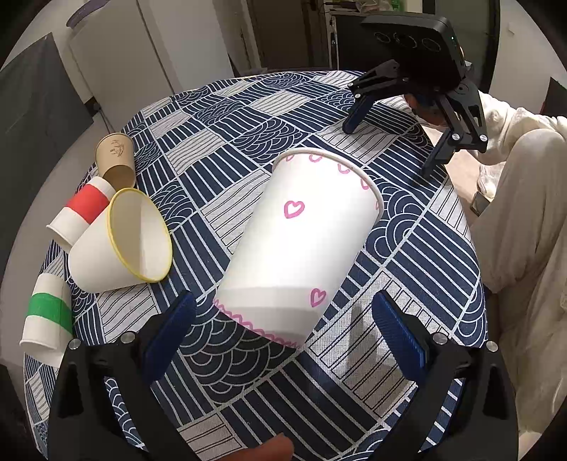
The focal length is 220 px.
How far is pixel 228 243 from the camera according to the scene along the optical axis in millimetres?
168

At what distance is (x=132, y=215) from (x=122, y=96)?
2.948ft

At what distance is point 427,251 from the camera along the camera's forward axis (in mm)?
139

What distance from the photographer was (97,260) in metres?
0.111

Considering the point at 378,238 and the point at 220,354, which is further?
the point at 378,238

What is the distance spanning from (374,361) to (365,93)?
25.3cm

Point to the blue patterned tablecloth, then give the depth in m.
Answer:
(248,128), 0.260 m

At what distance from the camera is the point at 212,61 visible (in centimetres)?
70.7

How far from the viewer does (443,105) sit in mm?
136

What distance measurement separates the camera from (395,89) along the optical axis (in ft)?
0.569

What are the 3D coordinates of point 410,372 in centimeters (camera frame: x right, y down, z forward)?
(5.0, 5.5, 6.1)

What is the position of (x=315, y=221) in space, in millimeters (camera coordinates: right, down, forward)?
(14, -5, 97)

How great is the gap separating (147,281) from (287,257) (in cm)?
10.2

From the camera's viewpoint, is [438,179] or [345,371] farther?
[438,179]

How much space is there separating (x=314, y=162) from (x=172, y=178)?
7.62 inches

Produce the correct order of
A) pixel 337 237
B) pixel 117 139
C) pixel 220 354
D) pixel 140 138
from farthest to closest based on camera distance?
pixel 140 138 > pixel 117 139 > pixel 220 354 > pixel 337 237

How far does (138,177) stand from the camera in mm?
247

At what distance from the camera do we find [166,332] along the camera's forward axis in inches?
2.94
